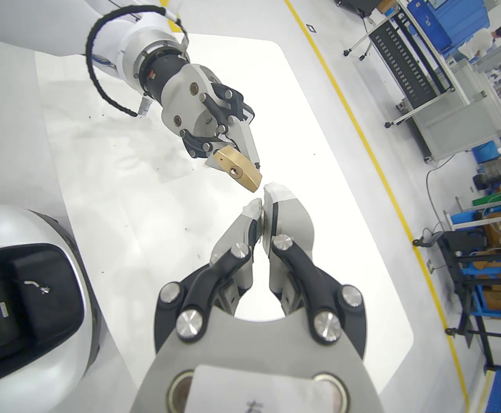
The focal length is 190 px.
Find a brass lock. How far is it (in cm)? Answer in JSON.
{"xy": [230, 159], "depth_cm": 15.5}
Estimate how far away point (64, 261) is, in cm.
53.4
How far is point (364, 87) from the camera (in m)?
2.389
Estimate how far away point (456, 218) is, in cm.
228.0
